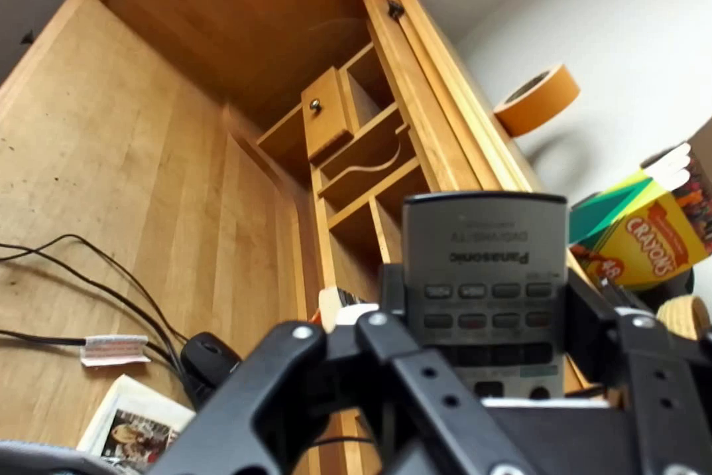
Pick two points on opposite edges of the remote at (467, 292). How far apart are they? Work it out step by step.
Actual span ≈ 4.9 cm
Endpoints: (403, 290), (563, 296)
Apparent span = √((563 − 403)² + (296 − 290)²) = 160 px
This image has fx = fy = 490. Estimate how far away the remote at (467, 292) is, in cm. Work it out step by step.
Distance = focal length × actual span / apparent span = 490 × 4.9 / 160 = 15.0 cm
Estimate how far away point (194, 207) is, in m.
0.729
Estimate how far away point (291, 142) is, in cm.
96.5
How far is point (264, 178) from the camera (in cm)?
94.6
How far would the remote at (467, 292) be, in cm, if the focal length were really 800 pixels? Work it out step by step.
Distance = focal length × actual span / apparent span = 800 × 4.9 / 160 = 24.5 cm
